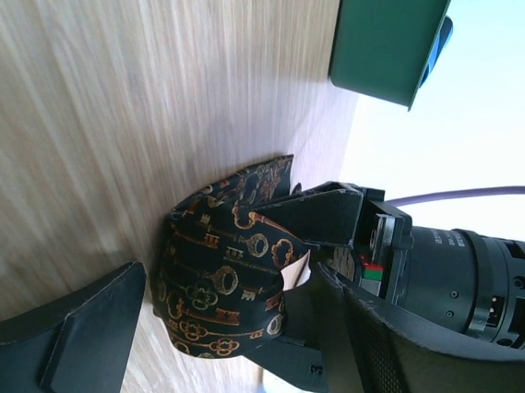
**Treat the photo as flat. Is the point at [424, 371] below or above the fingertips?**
below

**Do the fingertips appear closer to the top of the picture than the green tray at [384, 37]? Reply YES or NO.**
NO

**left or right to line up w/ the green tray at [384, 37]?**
right

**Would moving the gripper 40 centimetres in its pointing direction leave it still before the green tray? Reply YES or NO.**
NO

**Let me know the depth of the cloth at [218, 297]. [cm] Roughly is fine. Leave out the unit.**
14

